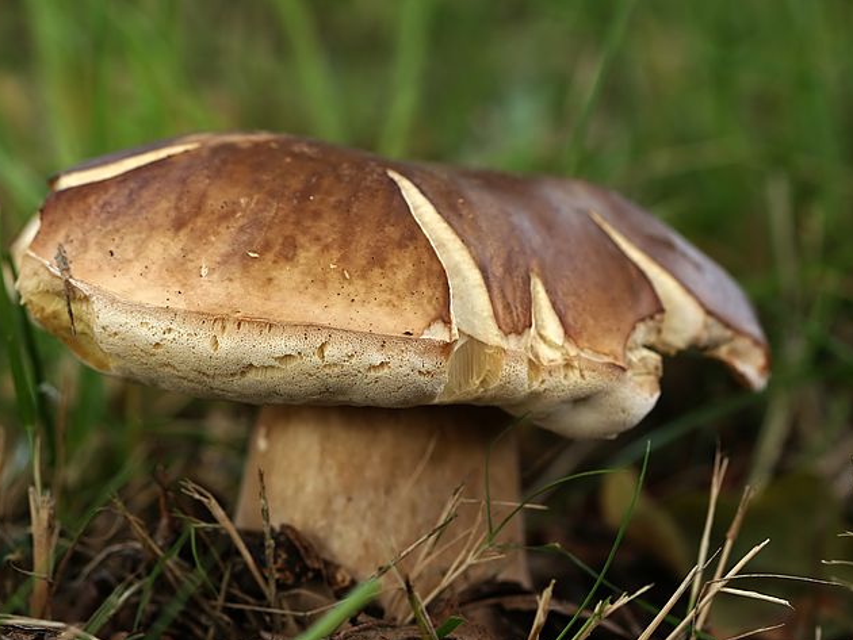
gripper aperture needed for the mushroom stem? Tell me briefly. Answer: Roughly 5.6 cm.
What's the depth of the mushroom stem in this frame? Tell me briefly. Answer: Around 32.0 cm.
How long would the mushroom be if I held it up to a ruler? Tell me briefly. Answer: I make the mushroom about 13.6 cm.
